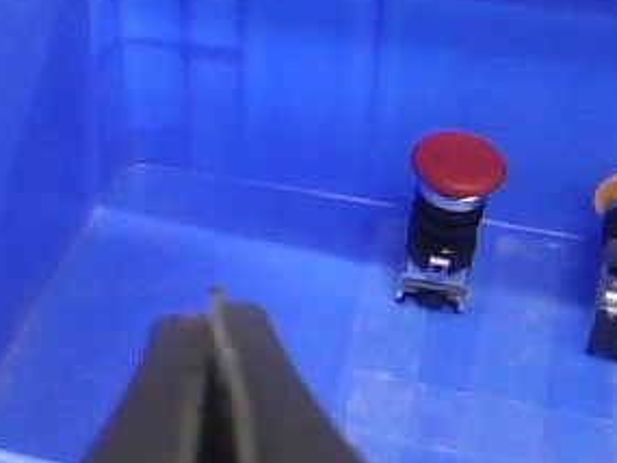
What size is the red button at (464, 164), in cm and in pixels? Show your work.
Real span ≈ 3.7 cm
Edge pixels: (412, 164), (505, 164)
Span in pixels = 505 - 412 = 93 px
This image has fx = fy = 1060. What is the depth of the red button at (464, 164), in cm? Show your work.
Depth = focal length * real span / span in pixels = 1060 * 3.7 / 93 = 42.2 cm
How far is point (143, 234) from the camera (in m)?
0.50
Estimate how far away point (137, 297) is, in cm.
46.7
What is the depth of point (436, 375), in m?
0.43
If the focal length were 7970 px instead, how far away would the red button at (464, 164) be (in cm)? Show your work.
Depth = focal length * real span / span in pixels = 7970 * 3.7 / 93 = 317.1 cm
